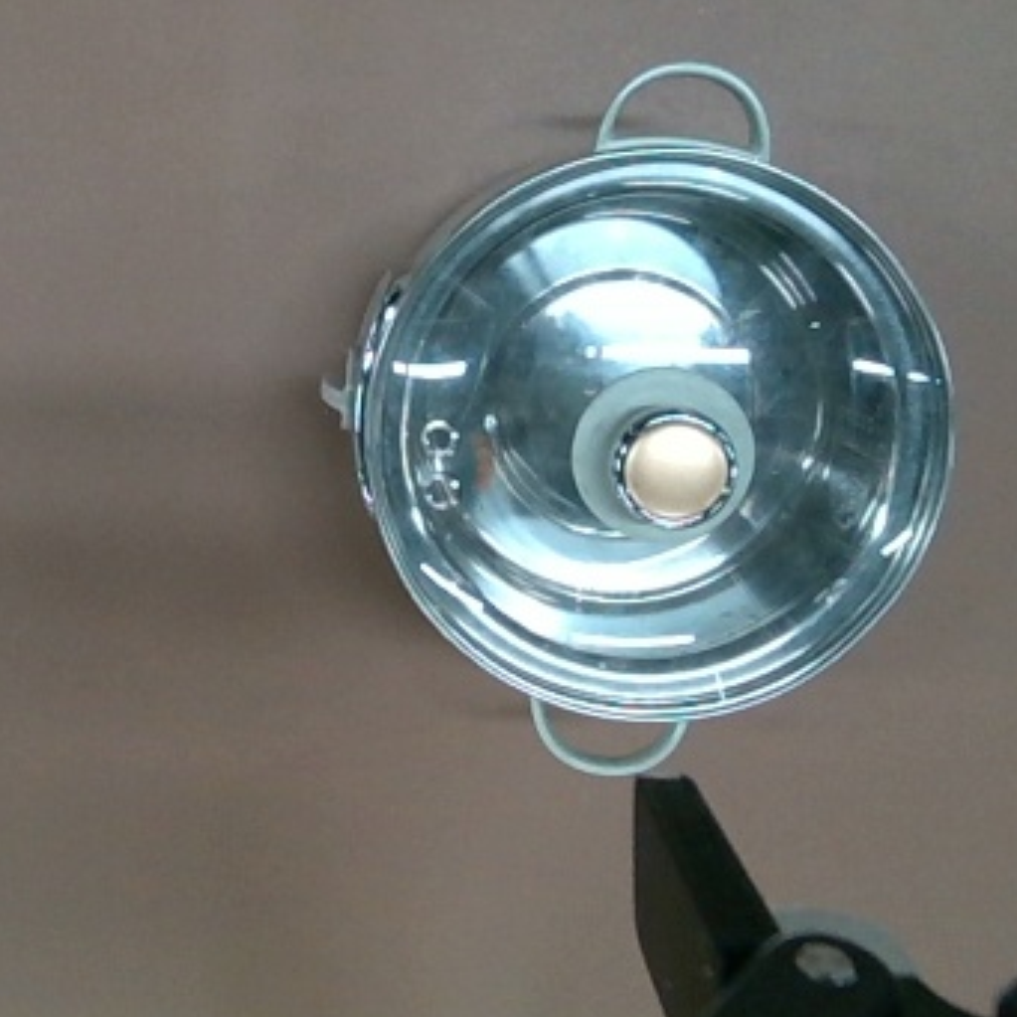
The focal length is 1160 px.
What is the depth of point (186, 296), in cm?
61.9
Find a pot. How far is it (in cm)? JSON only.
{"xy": [645, 404], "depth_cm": 43.8}
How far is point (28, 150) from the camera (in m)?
0.615
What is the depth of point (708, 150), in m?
0.471
